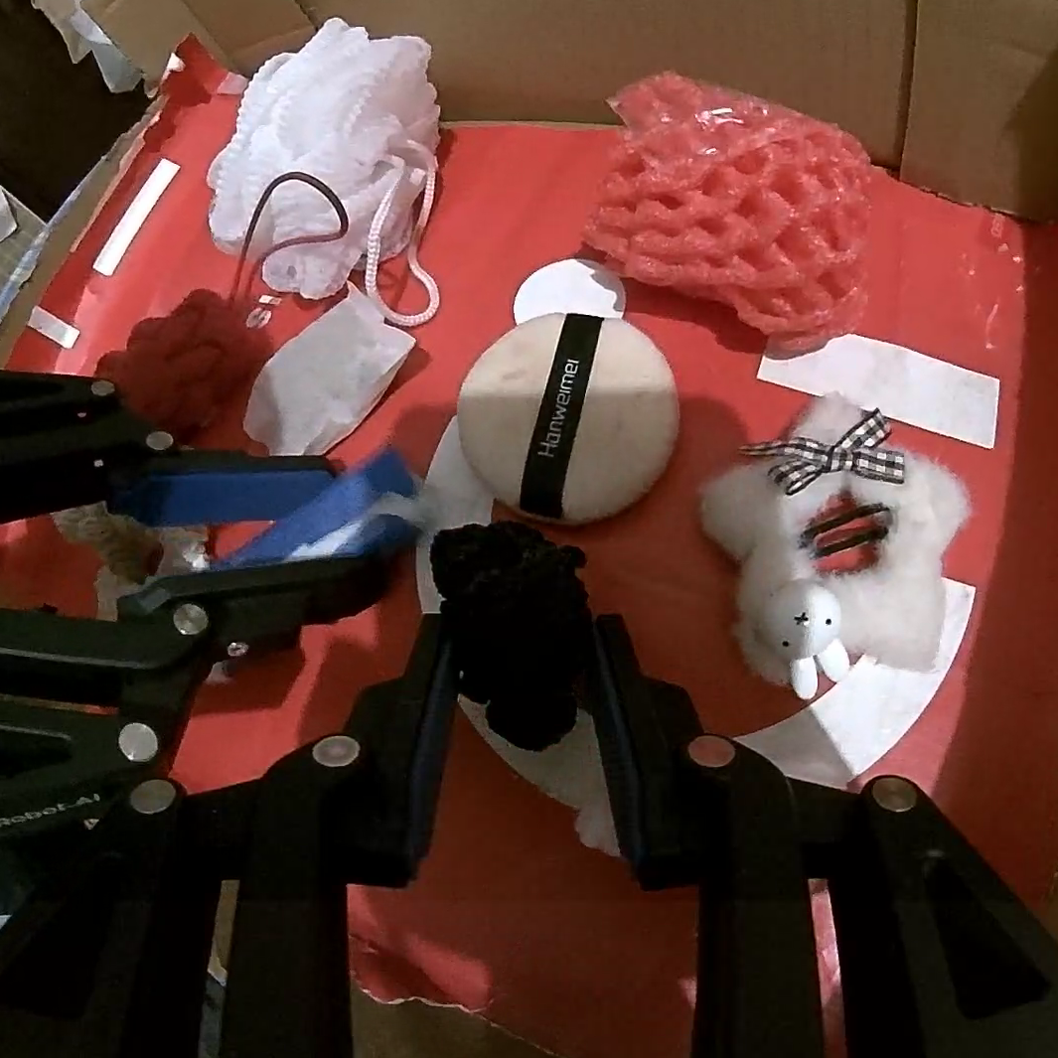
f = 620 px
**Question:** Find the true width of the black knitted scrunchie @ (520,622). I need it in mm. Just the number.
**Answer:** 24

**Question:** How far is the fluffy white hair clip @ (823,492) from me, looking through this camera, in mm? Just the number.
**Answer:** 117

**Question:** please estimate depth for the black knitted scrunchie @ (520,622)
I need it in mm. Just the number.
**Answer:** 103

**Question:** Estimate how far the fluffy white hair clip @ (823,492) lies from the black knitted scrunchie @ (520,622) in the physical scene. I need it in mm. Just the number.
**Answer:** 68

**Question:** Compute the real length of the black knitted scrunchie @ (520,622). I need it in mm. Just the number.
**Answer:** 44

